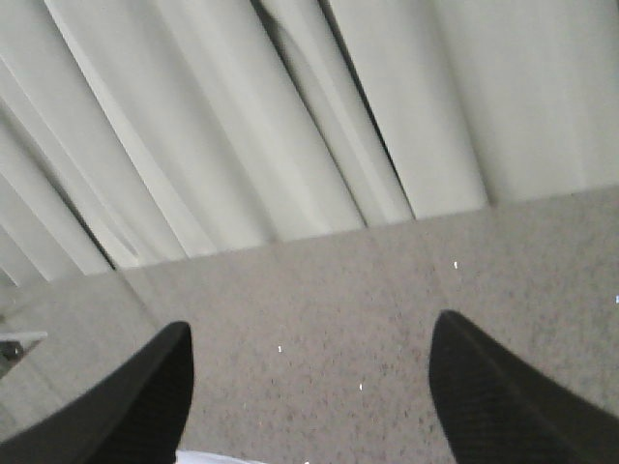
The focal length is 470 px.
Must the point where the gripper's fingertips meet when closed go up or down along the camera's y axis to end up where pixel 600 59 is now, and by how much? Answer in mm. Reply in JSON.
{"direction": "up", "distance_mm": 185}

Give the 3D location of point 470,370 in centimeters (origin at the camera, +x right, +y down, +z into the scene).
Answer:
(3.0, 2.9, 9.2)

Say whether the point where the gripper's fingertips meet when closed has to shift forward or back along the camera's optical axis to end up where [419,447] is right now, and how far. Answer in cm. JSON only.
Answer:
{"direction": "forward", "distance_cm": 22.9}

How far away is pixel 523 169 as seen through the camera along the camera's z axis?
55.8 cm

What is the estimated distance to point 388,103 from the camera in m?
0.56

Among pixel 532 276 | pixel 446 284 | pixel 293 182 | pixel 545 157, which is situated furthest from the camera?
pixel 293 182

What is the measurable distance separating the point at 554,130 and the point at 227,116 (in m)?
0.43

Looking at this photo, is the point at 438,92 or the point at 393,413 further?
the point at 438,92

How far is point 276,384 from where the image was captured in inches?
18.48

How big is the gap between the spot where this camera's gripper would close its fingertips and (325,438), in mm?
307

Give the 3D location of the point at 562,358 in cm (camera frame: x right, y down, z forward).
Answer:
(18.7, 10.2, 35.9)

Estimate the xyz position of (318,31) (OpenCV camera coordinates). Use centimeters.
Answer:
(0.6, -21.8, 54.4)

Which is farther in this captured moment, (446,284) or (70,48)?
(70,48)

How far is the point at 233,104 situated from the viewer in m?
0.68

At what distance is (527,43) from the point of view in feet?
1.58

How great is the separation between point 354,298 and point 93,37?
506 millimetres

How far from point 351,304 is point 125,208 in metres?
0.51

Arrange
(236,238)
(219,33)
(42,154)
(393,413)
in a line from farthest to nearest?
(42,154) → (236,238) → (219,33) → (393,413)

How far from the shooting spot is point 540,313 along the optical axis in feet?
1.33

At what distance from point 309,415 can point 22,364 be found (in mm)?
600

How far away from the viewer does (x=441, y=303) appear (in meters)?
0.47

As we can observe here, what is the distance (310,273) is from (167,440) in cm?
53.5

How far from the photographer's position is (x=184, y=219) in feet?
2.67

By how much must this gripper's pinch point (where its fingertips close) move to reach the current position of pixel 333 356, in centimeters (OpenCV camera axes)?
(1.9, 10.1, 35.1)

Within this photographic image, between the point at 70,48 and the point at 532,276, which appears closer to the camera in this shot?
the point at 532,276

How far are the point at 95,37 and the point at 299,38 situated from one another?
30.5 cm

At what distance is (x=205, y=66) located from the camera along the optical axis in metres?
0.67
